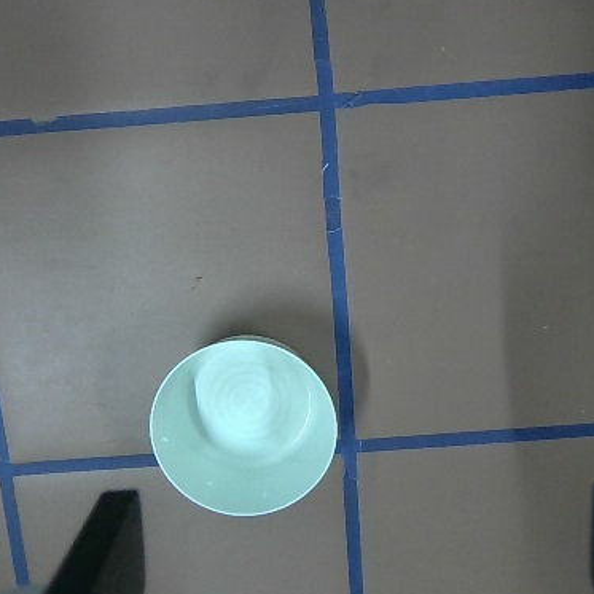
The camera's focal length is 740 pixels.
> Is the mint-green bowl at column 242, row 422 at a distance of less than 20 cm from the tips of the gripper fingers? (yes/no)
no
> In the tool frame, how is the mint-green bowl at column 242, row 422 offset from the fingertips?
left: 5.9 cm, down: 10.5 cm and forward: 33.9 cm
